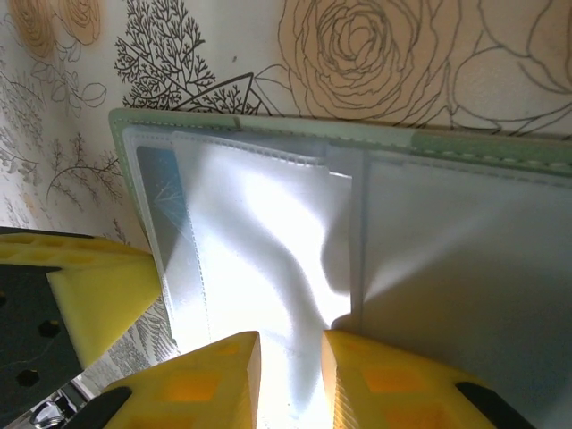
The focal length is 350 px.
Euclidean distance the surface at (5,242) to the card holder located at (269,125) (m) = 0.11
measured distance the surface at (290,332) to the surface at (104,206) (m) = 0.11
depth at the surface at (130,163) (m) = 0.11
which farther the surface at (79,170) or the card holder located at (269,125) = surface at (79,170)
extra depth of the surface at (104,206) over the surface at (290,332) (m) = 0.06
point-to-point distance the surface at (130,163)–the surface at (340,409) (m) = 0.09
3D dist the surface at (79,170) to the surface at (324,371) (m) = 0.15
